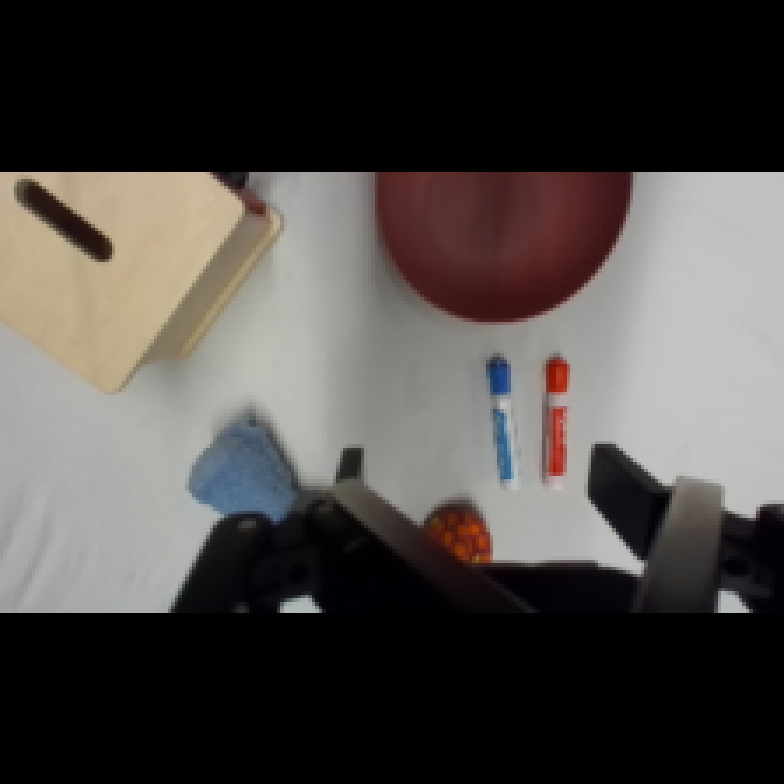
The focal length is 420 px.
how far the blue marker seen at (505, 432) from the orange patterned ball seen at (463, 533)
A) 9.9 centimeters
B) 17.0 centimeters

A)

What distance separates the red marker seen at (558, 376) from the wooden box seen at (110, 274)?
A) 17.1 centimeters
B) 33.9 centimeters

B)

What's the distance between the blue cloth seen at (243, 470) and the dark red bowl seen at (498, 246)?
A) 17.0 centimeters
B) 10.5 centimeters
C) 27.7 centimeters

C)

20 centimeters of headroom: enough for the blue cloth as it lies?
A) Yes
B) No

A)

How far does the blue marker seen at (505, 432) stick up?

1.5 centimeters

